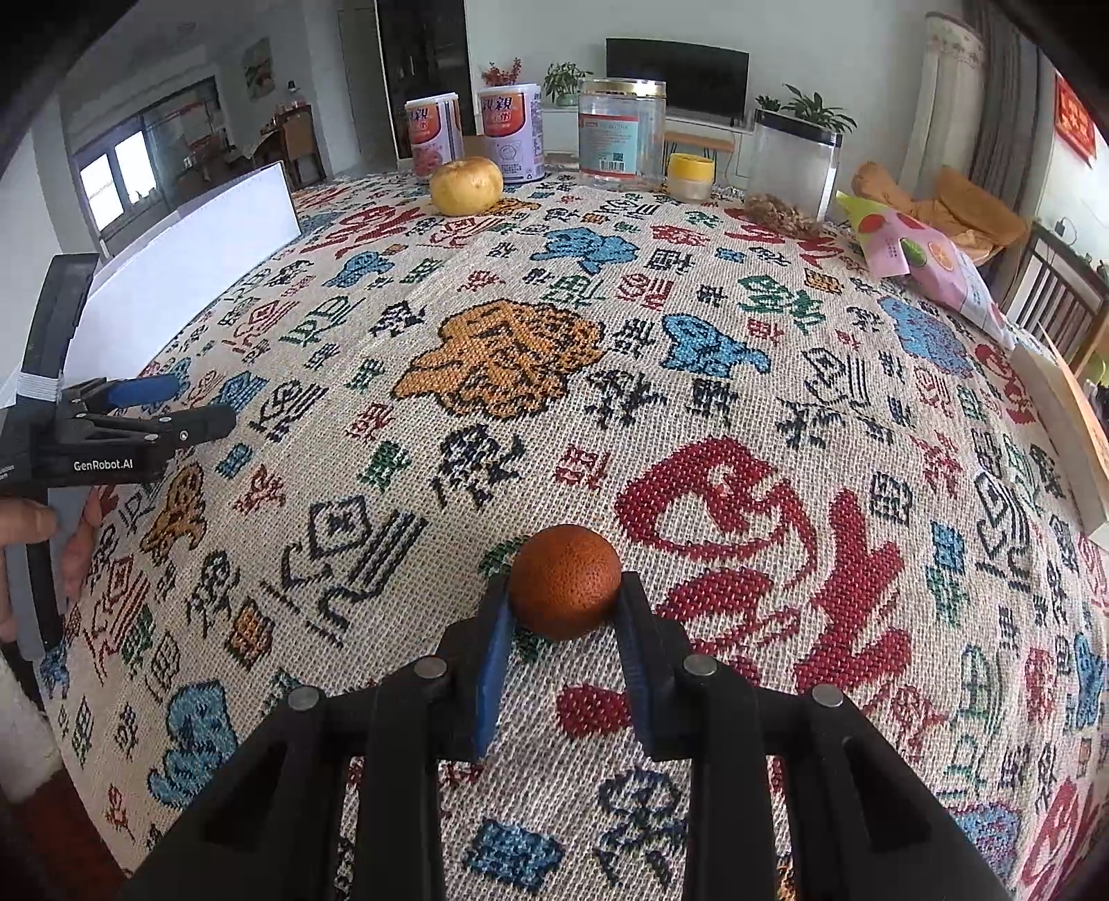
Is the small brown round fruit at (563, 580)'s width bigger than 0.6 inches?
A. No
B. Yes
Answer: B
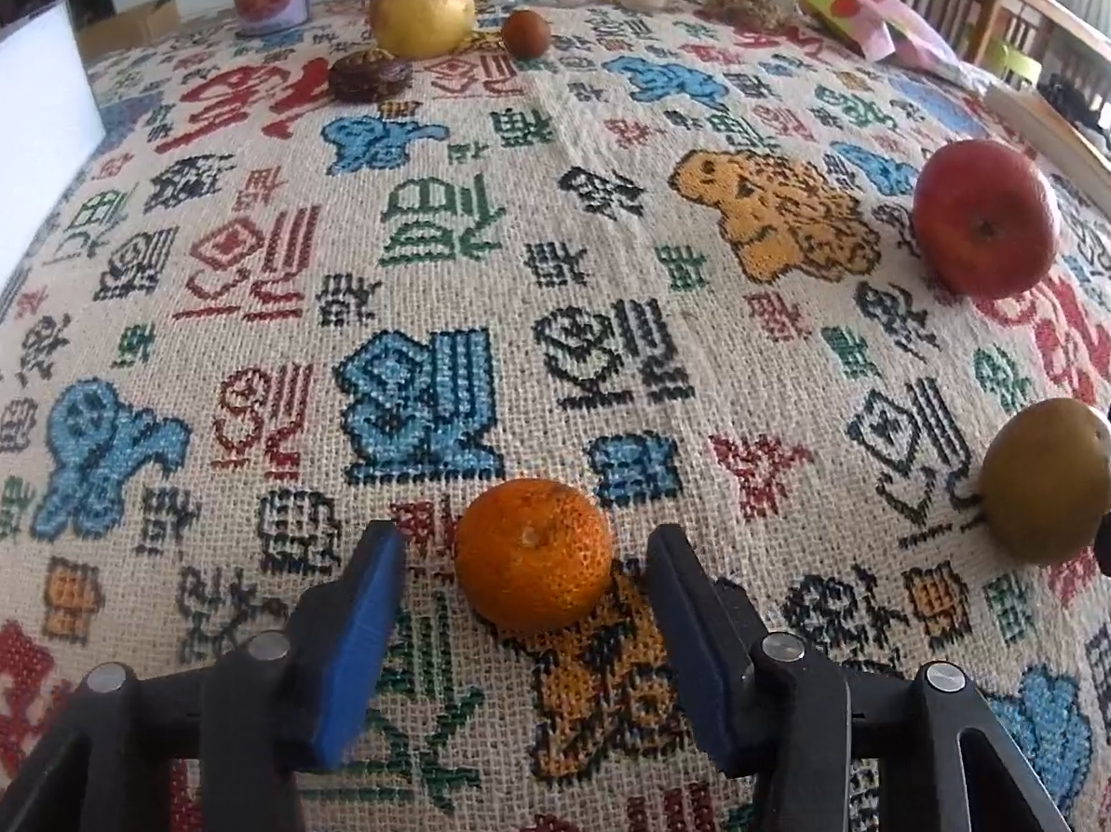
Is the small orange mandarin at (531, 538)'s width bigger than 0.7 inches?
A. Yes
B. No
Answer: A
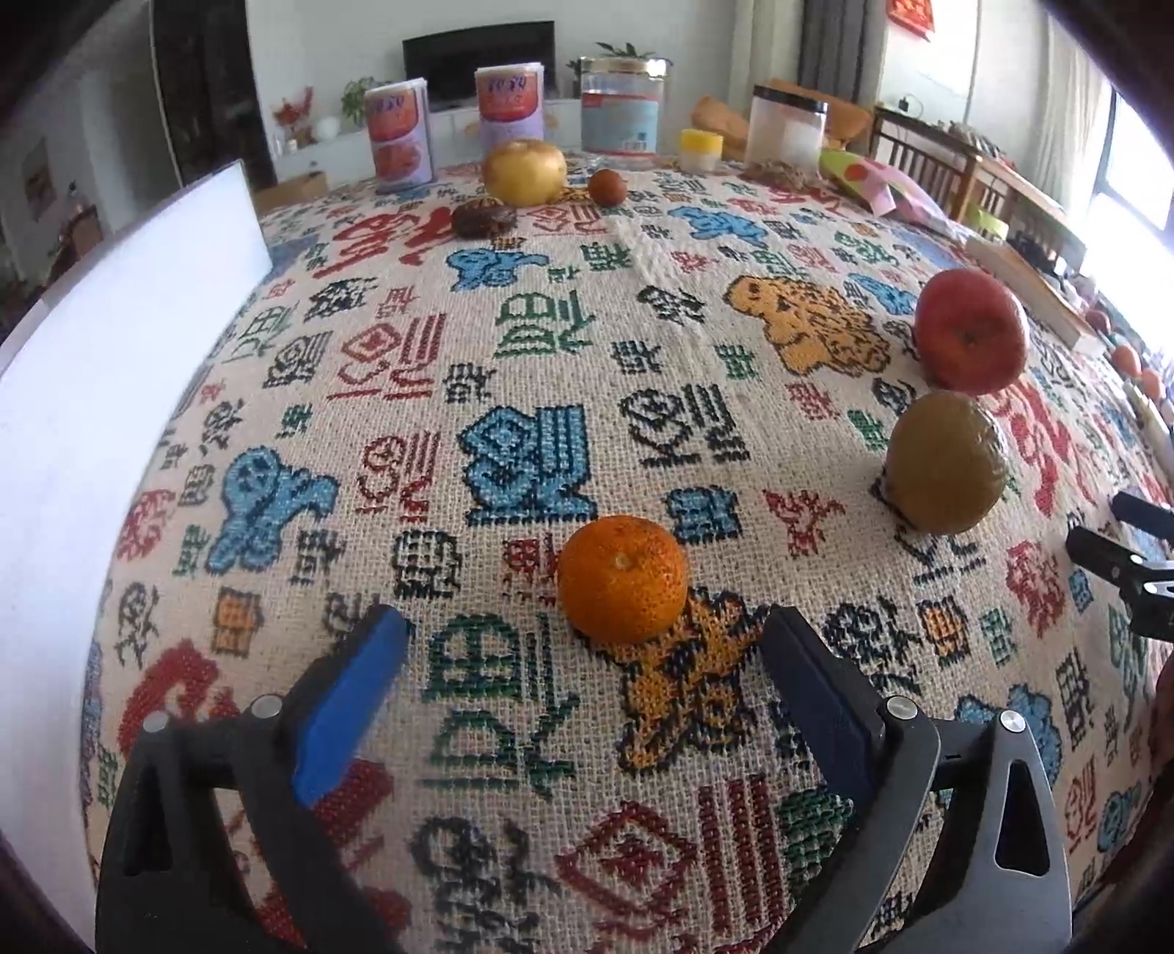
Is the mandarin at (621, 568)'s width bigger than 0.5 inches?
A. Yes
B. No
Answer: A
